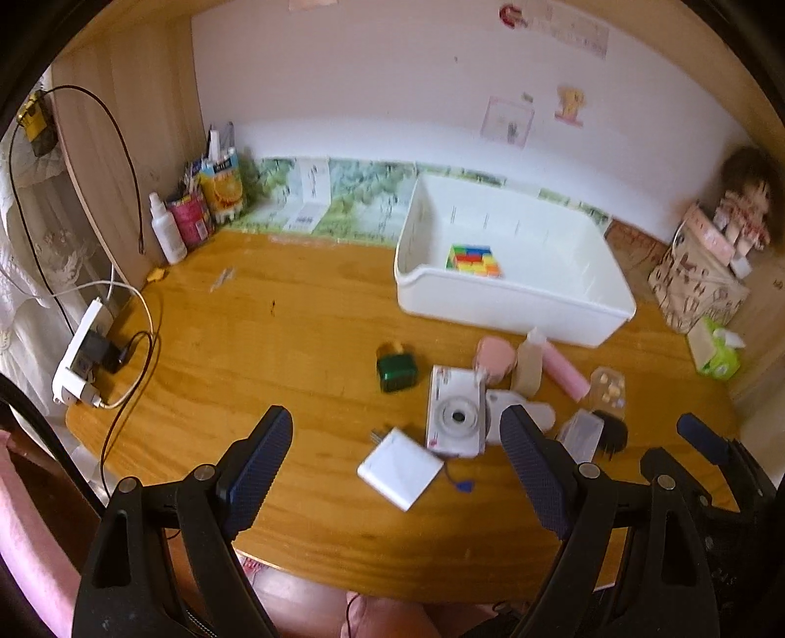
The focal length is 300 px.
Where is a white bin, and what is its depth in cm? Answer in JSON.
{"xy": [515, 305], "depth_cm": 31.9}
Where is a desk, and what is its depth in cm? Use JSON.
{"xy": [275, 344], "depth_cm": 33.9}
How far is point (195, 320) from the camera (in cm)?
35.5
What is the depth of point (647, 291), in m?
0.45
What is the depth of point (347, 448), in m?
0.27
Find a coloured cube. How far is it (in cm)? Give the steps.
Position in the image: (474, 261)
Endpoints: (447, 258), (498, 263)
Size in the image = √((498 − 447)² + (263 − 258)²) = 51 px
Physical size ≈ 6.6 cm
Depth = focal length × physical size / size in the image = 300 × 6.6 / 51 = 38.8 cm
